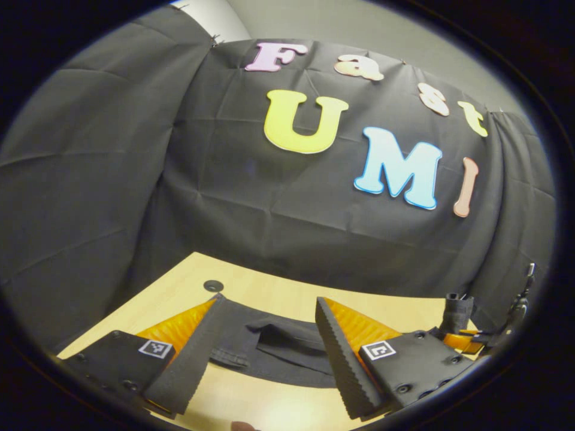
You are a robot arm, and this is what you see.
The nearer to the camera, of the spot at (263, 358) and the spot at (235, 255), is the spot at (263, 358).
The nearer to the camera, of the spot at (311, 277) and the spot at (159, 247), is the spot at (311, 277).
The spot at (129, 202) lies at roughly 0.770 m from the camera.
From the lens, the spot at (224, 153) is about 0.829 m away.
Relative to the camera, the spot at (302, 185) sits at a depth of 0.776 m.
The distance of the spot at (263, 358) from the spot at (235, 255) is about 0.637 m.
